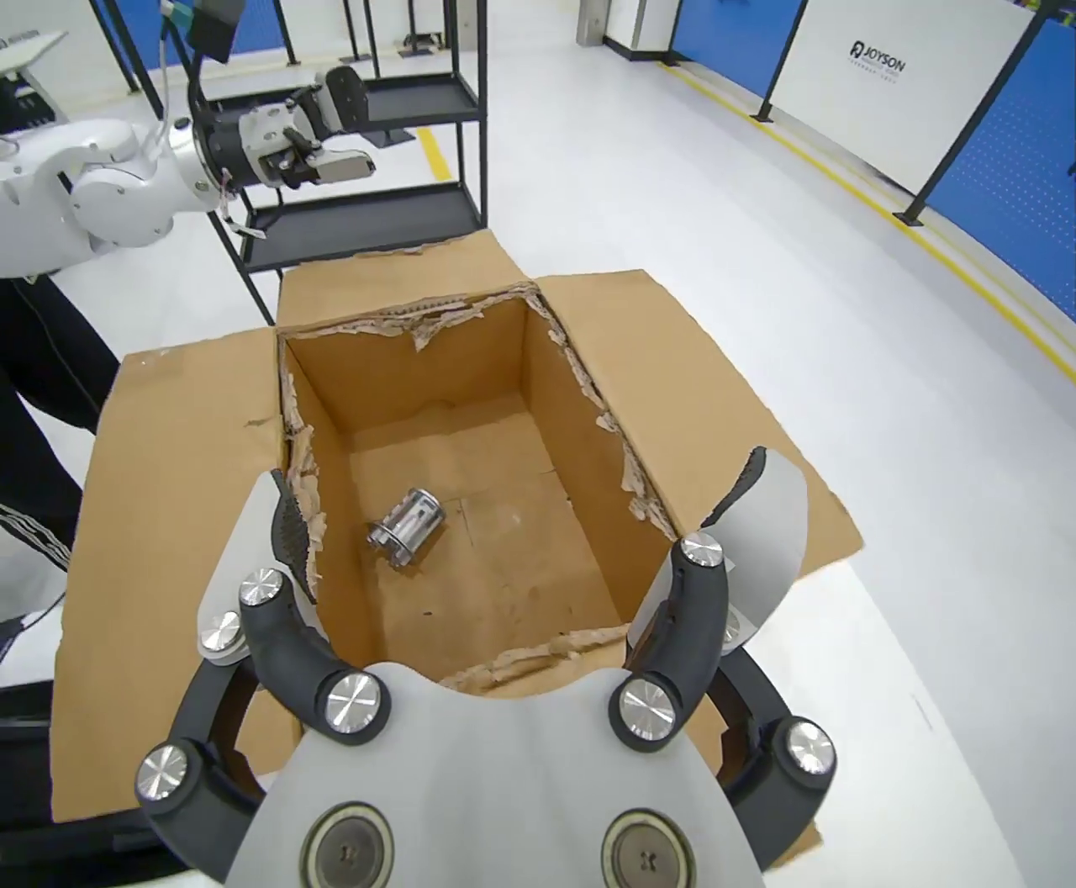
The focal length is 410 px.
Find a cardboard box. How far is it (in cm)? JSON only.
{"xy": [573, 420], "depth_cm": 35.9}
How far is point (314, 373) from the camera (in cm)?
37.7
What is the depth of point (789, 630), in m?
0.364
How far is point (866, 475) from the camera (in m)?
1.201
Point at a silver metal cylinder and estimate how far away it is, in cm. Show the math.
Position in the image: (416, 516)
Edge pixels: (391, 511), (424, 540)
Size in pixels = sqrt((424 - 391)^2 + (540 - 511)^2) = 44 px
True size ≈ 4.0 cm
Distance from the camera = focal length * true size / size in pixels = 410 * 4.0 / 44 = 37.3 cm
